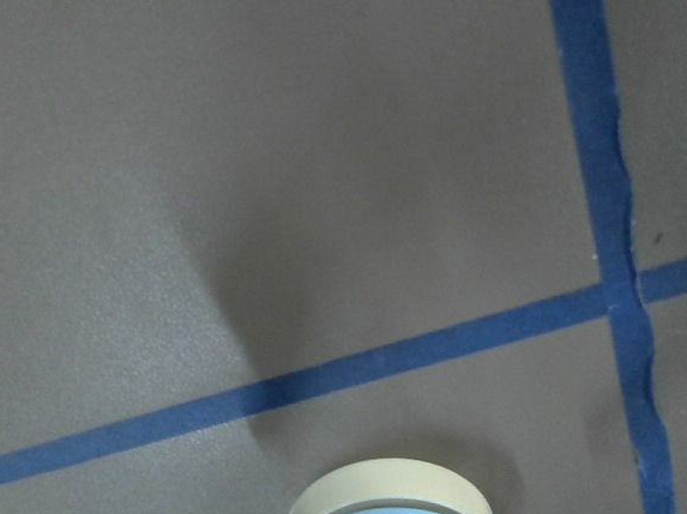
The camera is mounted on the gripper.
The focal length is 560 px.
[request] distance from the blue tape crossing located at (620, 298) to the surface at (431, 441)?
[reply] They're about 6.8 cm apart.
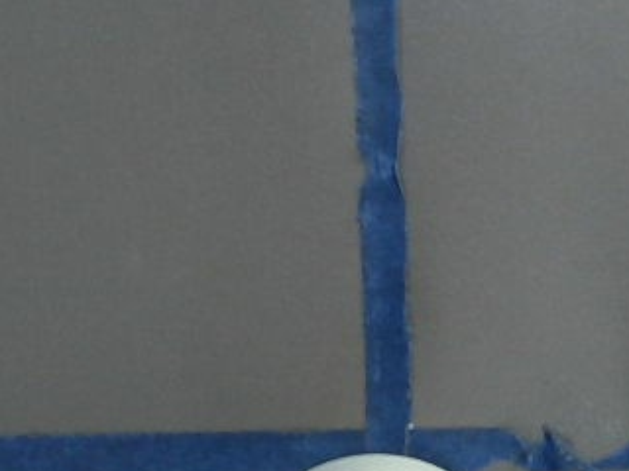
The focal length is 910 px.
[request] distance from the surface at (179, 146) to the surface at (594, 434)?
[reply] They're about 10.9 cm apart.
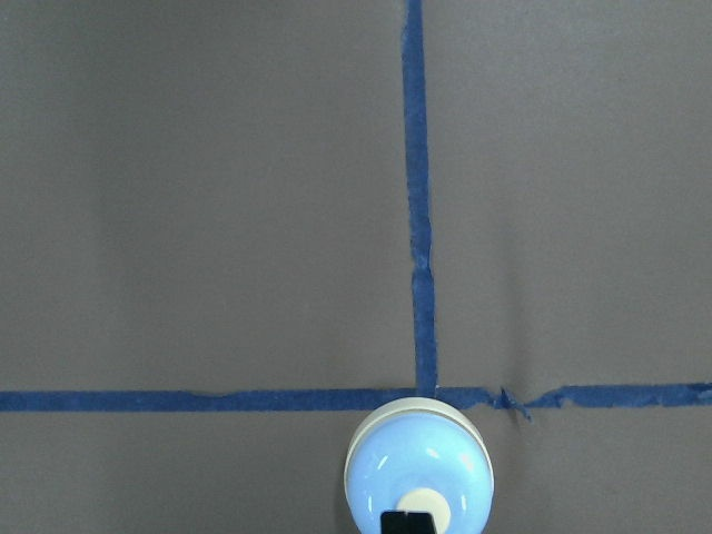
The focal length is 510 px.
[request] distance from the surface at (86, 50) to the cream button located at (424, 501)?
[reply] They're about 24.7 cm apart.
